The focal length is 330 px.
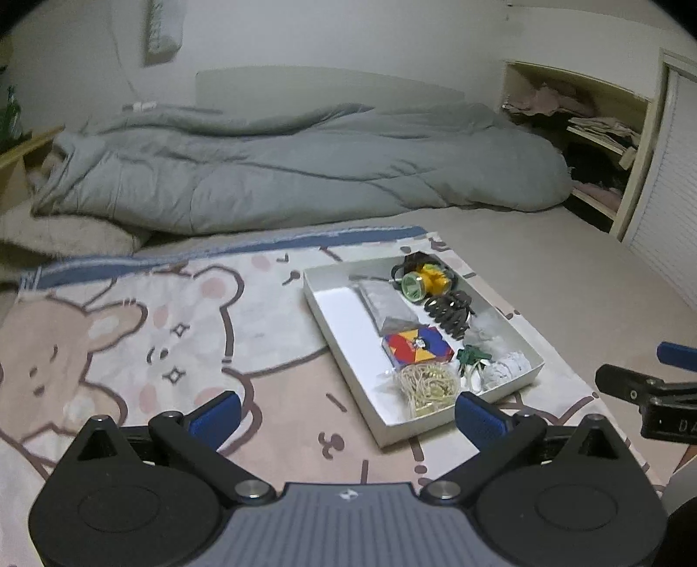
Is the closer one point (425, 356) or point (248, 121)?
point (425, 356)

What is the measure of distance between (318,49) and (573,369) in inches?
50.69

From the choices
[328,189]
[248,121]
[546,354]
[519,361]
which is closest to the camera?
[519,361]

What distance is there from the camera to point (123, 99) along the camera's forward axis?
0.755 meters

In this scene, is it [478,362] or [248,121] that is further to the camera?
[248,121]

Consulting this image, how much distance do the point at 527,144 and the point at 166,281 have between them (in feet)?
4.286

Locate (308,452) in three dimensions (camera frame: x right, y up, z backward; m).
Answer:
(-0.046, -0.145, -0.341)

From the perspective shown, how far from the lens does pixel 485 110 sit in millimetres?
1096

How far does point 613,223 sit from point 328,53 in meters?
1.274

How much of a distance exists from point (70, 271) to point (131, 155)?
32.9 cm

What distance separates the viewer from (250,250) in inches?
23.37

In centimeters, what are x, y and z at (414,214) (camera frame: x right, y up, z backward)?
(18.2, 29.6, -86.8)

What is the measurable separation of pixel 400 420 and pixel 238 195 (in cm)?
61.1

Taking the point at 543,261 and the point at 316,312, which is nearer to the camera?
the point at 316,312

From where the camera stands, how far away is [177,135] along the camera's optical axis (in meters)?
0.702

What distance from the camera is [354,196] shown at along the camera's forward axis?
791mm

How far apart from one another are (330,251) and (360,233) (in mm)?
129

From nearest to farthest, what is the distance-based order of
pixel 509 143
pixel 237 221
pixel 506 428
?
1. pixel 506 428
2. pixel 237 221
3. pixel 509 143

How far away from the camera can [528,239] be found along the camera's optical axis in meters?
0.847

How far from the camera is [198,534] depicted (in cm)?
4.4

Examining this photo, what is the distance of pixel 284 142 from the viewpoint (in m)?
0.804

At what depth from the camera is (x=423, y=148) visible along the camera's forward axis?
0.879m

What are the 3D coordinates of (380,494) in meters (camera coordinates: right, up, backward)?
(0.006, -0.035, -0.060)
